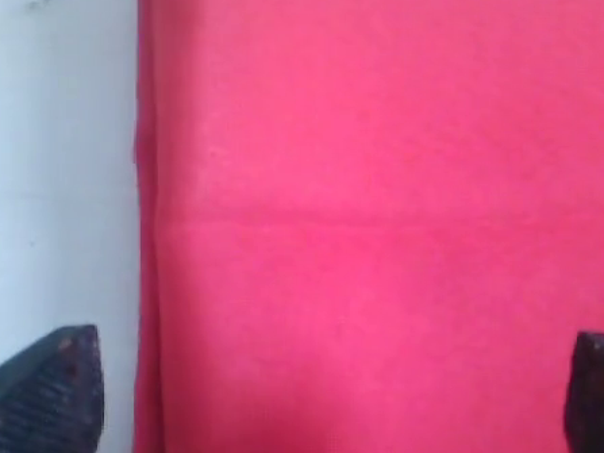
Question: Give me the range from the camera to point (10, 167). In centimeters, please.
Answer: That's 16.7 centimeters.

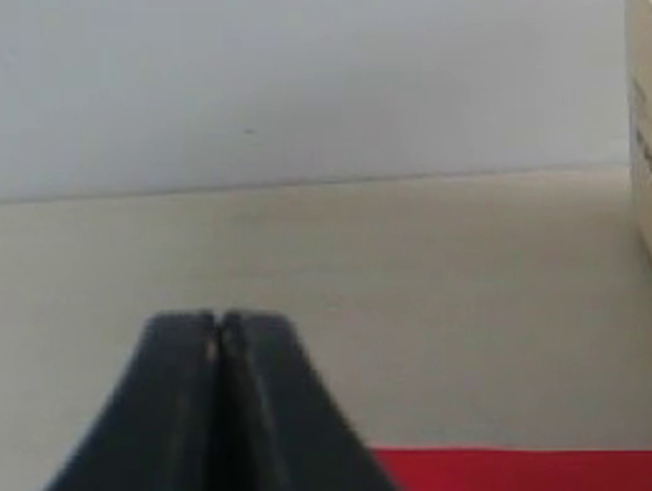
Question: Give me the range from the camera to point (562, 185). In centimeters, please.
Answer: That's 69.1 centimeters.

